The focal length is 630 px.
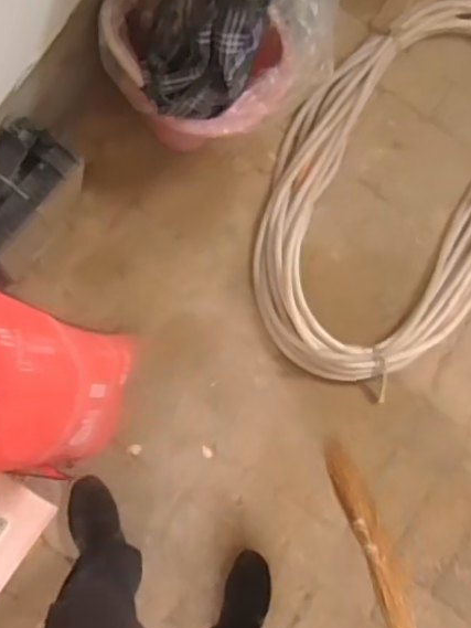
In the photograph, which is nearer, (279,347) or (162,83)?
(162,83)

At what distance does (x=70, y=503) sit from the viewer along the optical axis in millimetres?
1279

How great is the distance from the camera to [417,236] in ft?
5.158

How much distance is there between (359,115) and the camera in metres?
1.558

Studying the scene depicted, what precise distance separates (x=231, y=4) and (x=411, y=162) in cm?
70.6

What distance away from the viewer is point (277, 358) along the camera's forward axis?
1.423 metres

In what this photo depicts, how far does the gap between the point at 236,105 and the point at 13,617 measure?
113.4cm

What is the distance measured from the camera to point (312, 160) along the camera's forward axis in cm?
147.4

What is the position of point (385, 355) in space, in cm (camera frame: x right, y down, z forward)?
(33.5, 9.6, 143.9)

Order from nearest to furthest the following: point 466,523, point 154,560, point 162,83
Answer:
point 162,83, point 154,560, point 466,523

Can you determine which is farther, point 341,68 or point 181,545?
point 341,68

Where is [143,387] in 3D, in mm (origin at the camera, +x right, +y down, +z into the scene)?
(-207, 166, 1387)

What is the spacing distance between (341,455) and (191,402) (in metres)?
0.363

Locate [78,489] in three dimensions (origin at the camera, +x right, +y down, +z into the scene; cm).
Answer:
(-33.2, 37.1, 129.0)

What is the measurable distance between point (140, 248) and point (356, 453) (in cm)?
67.7

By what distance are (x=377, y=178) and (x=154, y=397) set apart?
73.1 cm

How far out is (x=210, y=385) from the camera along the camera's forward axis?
1407 millimetres

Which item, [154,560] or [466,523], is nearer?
[154,560]

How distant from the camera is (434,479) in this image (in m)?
1.488

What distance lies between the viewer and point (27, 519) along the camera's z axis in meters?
1.027

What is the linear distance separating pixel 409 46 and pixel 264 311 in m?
0.749

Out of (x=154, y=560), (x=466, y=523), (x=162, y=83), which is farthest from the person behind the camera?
(x=466, y=523)

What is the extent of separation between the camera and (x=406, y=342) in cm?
145.8
